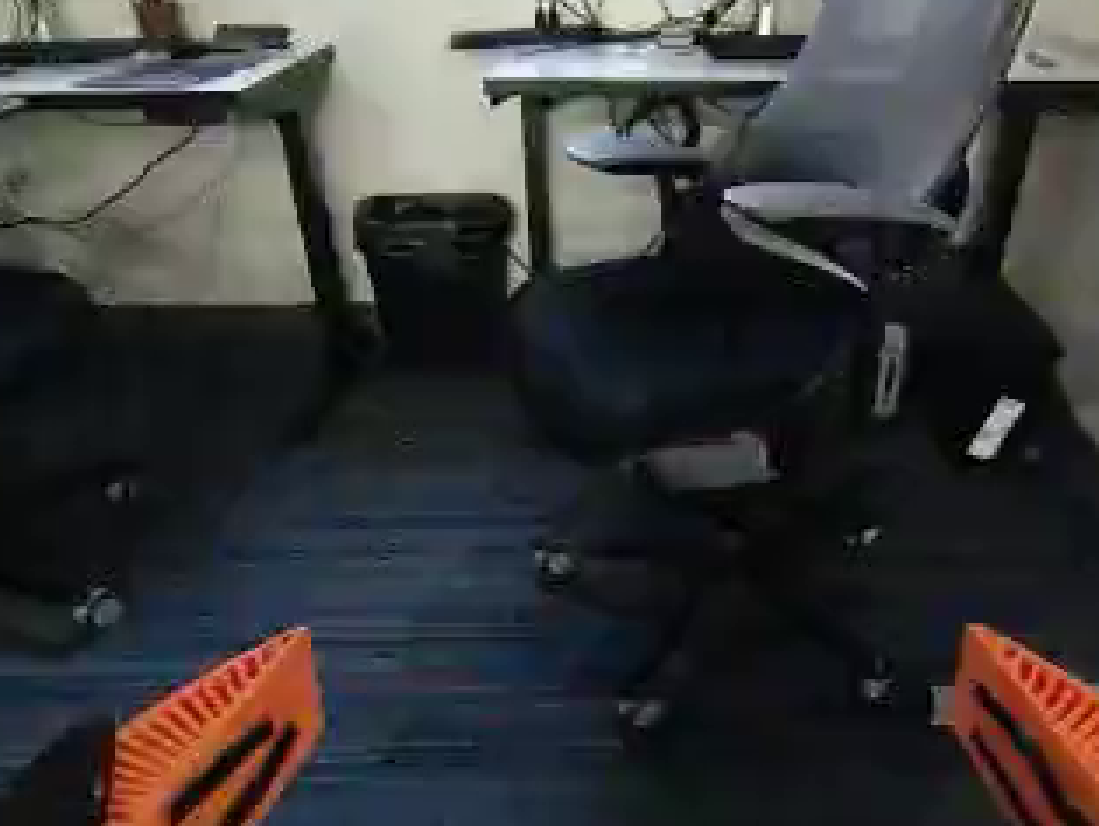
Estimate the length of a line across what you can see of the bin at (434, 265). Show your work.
Actual size ≈ 42.3 cm
Edge pixels: (434, 194), (434, 362)
Apparent size = 362 - 194 = 168 px
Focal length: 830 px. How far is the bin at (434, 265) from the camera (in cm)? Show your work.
Distance = focal length * actual size / apparent size = 830 * 42.3 / 168 = 209.0 cm
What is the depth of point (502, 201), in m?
2.15
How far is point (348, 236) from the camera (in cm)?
224.0
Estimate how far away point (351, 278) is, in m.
2.30
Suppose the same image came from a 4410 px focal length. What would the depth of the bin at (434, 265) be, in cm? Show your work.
Distance = focal length * actual size / apparent size = 4410 * 42.3 / 168 = 1110.4 cm
